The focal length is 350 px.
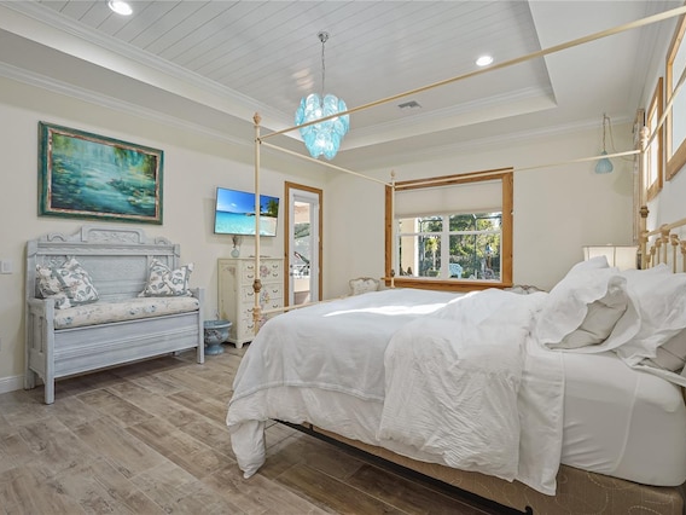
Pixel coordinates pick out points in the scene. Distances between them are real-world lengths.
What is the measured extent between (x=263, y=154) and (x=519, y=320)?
4.35 metres

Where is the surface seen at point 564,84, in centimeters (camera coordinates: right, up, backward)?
(200, 156, -309)

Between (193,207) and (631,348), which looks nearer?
(631,348)

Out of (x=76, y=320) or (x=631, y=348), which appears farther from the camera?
(x=76, y=320)

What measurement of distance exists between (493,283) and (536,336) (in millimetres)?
3212

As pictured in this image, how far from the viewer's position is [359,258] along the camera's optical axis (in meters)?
5.83

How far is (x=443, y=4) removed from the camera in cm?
250

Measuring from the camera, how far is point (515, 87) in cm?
363

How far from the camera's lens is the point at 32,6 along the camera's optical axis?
2604mm

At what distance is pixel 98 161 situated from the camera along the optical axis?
11.8 ft

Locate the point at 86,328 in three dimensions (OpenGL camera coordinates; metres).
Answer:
(-2.15, -0.59, -3.02)

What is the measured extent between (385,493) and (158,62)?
12.8ft

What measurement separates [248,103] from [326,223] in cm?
251

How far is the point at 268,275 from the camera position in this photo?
4730 mm

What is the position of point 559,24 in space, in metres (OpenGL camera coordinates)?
(1.45, 1.55, -2.29)

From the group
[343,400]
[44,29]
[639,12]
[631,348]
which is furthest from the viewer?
[44,29]

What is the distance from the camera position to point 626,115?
3.67m

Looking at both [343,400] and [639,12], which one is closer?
[343,400]

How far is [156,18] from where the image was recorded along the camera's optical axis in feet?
8.99

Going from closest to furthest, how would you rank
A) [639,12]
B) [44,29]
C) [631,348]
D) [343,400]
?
1. [631,348]
2. [343,400]
3. [639,12]
4. [44,29]

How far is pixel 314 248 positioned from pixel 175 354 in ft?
9.27

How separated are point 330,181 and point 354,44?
328cm

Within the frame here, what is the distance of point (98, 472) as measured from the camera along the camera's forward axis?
1.94m
